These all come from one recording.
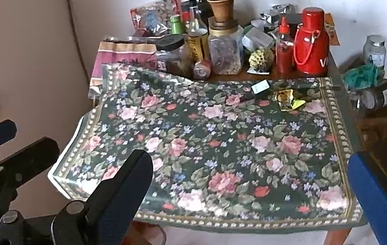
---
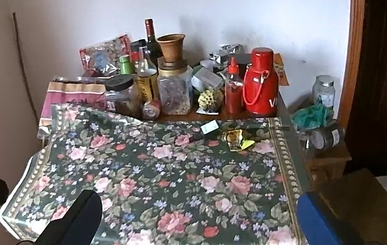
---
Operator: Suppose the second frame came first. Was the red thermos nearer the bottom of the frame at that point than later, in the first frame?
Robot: Yes.
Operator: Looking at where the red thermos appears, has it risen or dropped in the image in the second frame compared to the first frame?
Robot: Dropped.
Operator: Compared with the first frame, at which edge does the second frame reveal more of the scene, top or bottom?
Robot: Top.
